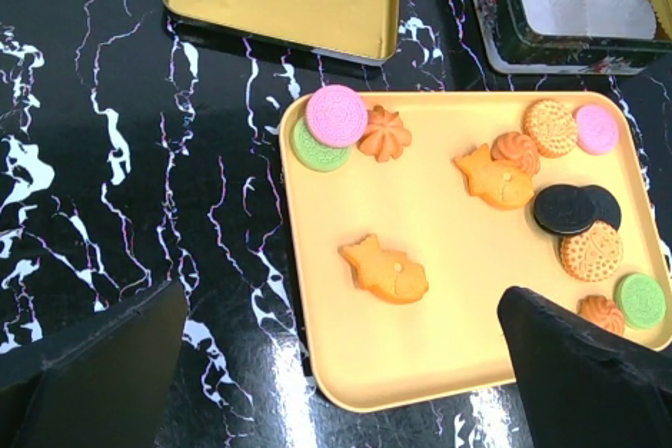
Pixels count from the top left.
Seen from the camera, which direction should I sweep my arm to get from the orange cookie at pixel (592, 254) over to the pink disc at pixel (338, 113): right or left?
left
Moving rightward in the image from the pink disc, is the gripper heading toward or away from the orange cookie?
toward
